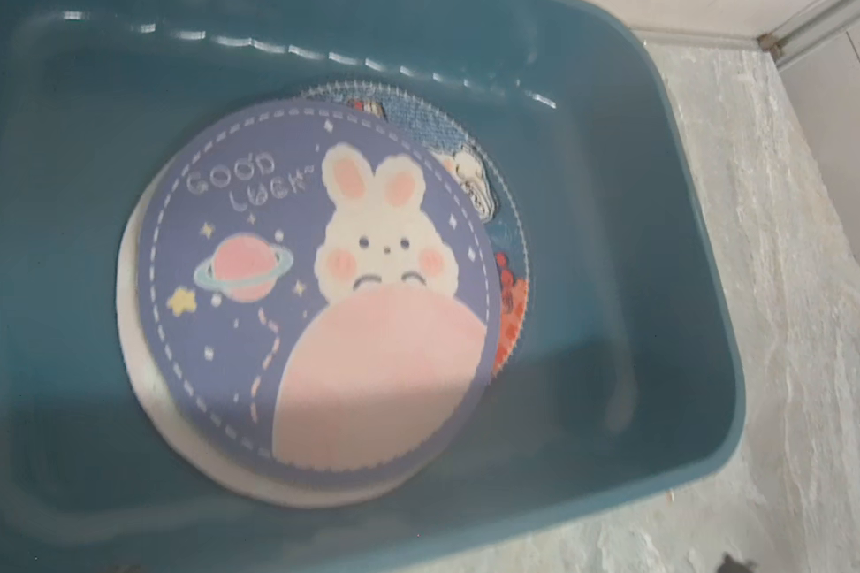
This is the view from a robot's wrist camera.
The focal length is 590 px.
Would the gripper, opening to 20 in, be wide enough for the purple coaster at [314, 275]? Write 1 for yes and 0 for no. 1
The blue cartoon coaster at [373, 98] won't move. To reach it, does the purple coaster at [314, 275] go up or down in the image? up
